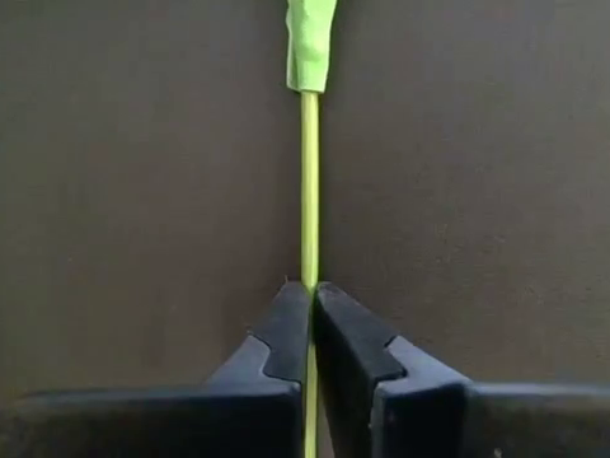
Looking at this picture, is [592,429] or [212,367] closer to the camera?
[592,429]

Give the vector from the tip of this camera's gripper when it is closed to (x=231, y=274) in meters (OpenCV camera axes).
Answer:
(-0.023, -0.006, 0.001)

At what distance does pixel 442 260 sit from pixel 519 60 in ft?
0.17

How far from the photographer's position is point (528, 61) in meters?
0.10

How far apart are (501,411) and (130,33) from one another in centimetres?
12.1

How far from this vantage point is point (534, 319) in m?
0.10

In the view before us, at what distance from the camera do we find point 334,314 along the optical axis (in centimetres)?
8.4

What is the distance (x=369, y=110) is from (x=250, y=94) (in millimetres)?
31

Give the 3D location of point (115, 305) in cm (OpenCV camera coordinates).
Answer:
(-5.5, 2.2, 11.5)

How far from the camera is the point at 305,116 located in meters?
0.10

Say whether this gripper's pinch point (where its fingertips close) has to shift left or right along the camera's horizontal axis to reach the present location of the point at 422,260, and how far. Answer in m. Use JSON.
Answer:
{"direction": "right", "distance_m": 0.026}

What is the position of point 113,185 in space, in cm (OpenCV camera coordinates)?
(-5.4, -1.2, 11.3)

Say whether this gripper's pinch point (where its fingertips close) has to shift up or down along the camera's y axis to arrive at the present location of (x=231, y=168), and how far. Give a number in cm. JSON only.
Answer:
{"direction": "up", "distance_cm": 3.5}

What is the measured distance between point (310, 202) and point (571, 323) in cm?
6.8

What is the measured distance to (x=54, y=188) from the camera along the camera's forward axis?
11.6 centimetres

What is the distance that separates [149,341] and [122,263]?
2.3 centimetres

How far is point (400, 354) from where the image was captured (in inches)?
2.70

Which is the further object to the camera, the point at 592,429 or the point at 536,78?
the point at 536,78

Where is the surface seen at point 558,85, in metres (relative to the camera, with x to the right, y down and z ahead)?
(0.059, -0.033, 0.099)

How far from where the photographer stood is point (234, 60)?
0.11m

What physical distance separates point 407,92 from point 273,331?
0.219ft

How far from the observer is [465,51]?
101 millimetres

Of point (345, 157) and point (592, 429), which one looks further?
point (345, 157)

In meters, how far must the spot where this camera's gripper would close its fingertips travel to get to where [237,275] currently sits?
0.02

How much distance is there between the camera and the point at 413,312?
0.10 meters
